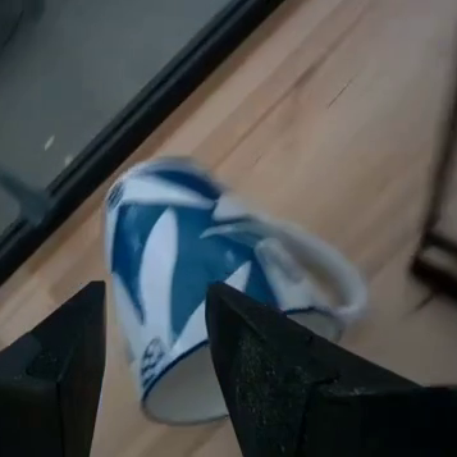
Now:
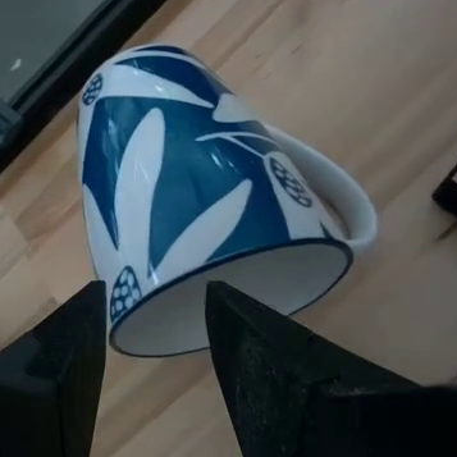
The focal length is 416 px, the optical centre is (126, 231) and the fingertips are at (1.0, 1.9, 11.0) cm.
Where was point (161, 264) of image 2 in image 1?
[181, 336]
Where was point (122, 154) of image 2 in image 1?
[143, 246]
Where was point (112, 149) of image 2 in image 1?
[134, 242]
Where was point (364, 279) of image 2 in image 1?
[355, 343]
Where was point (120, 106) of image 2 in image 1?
[140, 209]
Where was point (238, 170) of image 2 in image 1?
[240, 257]
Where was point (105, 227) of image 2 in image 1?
[133, 305]
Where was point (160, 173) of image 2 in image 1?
[176, 261]
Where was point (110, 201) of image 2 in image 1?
[136, 285]
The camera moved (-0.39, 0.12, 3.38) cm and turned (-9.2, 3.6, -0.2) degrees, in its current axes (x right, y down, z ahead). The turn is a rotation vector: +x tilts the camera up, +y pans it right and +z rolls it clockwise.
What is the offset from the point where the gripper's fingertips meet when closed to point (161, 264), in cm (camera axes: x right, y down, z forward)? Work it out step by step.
In image 1: (181, 336)
Lens distortion: small
Corrected for the turn = (181, 336) rotated by (9.2, -3.6, 0.2) degrees = (153, 267)
Shift in x = 153 − 161 = -8 px, too small to triangulate
Estimated depth ≈ 11.6 cm
Right of the camera = (x − centre x) × depth / focal length = (161 − 126) × 11.6 / 416 = 1.0 cm
Down from the camera = (y − centre y) × depth / focal length = (264 − 231) × 11.6 / 416 = 0.9 cm
Offset = (right, down, depth) − fingertips = (1.0, 0.9, 11.6) − (1.0, 1.9, 11.0) = (0.0, -1.0, 0.6) cm
Would the fingertips close on that exact spot? maybe
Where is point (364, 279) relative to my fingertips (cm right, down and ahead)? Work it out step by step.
In image 1: (355, 343)
Lens distortion: small
Corrected for the turn = (355, 343) rotated by (9.2, -3.6, 0.2) degrees = (316, 272)
Shift in x = 316 − 364 = -48 px
Pixels from centre = 316 − 126 = 190 px
Depth = (focal length × move right − pixels from centre × move ahead) / shift = (416 × (-0.39) − 190 × 3.38) / (-48) = (-162.24 − 642.2) / (-48) = -804.44 / (-48) = 16.8 cm
Right of the camera = (x − centre x) × depth / focal length = (364 − 126) × 16.8 / 416 = 9.6 cm
Down from the camera = (y − centre y) × depth / focal length = (279 − 231) × 16.8 / 416 = 1.9 cm
Offset = (right, down, depth) − fingertips = (9.6, 1.9, 16.8) − (1.0, 1.9, 11.0) = (8.6, 0.0, 5.8) cm
Would the fingertips close on that exact spot? no
